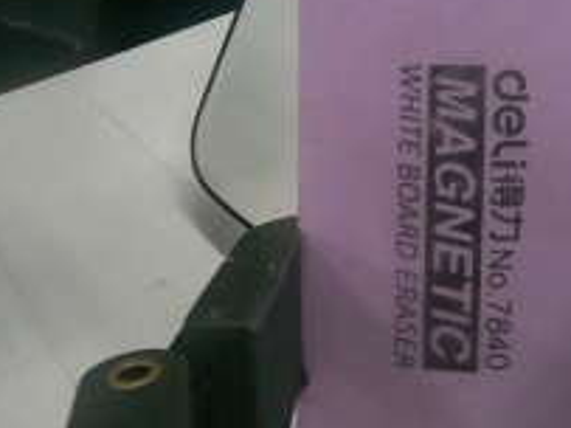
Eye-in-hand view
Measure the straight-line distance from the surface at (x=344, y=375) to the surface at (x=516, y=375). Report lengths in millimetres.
around 27 millimetres
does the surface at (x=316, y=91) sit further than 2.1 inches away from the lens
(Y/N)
Y
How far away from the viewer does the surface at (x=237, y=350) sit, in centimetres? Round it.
around 7 centimetres
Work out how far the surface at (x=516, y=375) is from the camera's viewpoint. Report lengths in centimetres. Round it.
around 9 centimetres
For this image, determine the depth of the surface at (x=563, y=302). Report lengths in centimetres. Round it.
around 9 centimetres
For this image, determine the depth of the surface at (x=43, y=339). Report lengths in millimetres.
around 277 millimetres
